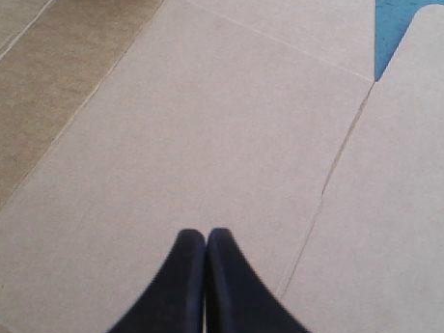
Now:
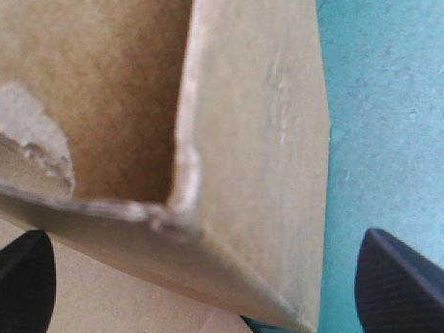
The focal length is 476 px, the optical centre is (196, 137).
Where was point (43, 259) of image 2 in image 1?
on the gripper
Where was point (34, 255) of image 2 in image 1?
on the gripper
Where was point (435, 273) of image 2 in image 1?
on the gripper
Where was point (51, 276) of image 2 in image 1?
on the gripper
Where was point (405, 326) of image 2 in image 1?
on the gripper
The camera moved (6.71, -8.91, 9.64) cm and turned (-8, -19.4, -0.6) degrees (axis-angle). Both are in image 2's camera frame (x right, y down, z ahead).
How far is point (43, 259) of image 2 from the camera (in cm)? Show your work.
Same point in image 1: it moves with the camera, so can't triangulate
Estimated depth ≈ 11.4 cm
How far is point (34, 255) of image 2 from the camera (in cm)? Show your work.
Same point in image 1: it moves with the camera, so can't triangulate
Estimated depth ≈ 10.8 cm
